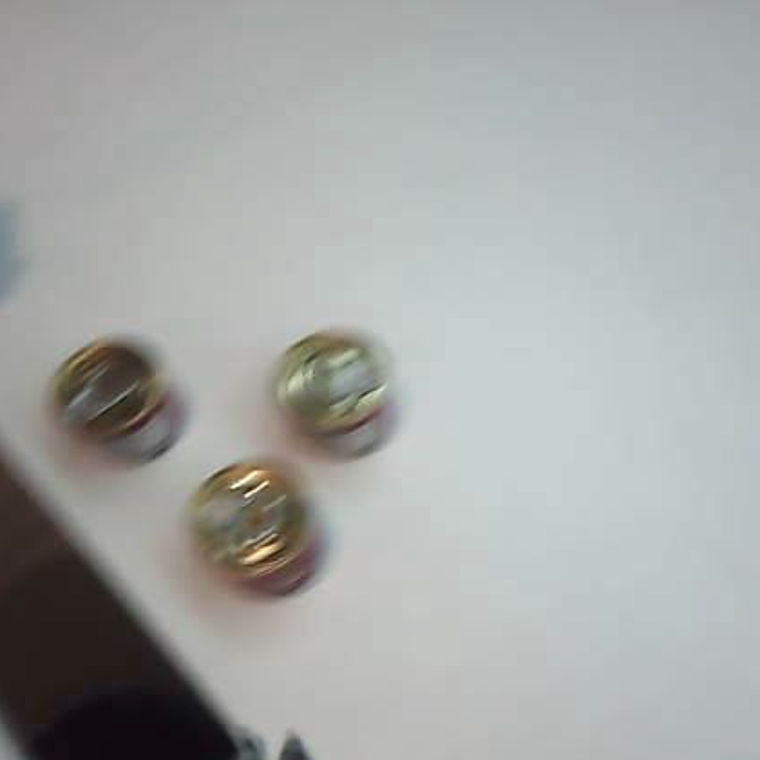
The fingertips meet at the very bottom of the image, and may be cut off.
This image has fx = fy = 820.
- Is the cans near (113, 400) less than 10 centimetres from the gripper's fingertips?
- no
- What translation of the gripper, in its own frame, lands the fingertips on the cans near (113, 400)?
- left by 11.2 centimetres / down by 11.1 centimetres / forward by 27.8 centimetres
